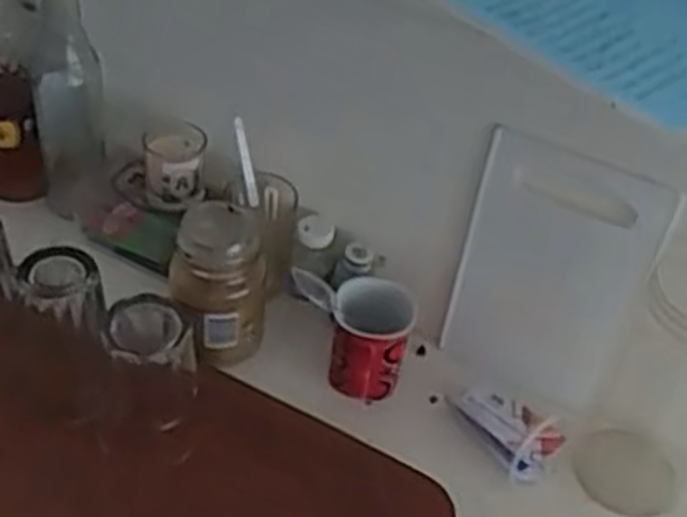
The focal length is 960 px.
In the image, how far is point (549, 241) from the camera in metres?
0.73

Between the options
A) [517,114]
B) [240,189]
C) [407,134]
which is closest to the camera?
[517,114]

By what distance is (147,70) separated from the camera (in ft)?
2.62

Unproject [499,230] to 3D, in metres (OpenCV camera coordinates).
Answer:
(0.122, -0.022, 0.751)

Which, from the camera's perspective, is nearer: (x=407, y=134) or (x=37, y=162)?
(x=407, y=134)

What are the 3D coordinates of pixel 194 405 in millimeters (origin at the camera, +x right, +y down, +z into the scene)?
(-113, 111, 730)

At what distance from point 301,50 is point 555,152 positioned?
20.4 cm

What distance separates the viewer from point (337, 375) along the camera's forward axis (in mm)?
782

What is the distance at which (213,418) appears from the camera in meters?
0.73

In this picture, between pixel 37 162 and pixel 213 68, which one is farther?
pixel 37 162

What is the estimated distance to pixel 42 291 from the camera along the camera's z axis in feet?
2.24

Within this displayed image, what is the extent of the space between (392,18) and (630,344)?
0.31 meters

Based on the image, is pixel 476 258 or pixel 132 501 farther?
pixel 476 258

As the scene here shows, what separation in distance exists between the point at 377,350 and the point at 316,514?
13.5 cm

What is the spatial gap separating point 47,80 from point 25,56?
2.6 centimetres

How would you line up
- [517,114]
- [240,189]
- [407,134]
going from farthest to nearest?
1. [240,189]
2. [407,134]
3. [517,114]

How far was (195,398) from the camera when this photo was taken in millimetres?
731

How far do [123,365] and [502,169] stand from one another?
0.32 m

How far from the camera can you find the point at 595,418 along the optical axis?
2.590 ft

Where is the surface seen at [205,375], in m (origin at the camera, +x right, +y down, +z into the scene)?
(-0.109, 0.092, 0.760)

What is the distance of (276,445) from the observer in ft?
2.36

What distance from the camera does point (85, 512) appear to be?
670mm

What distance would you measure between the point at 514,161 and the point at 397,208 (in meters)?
0.12
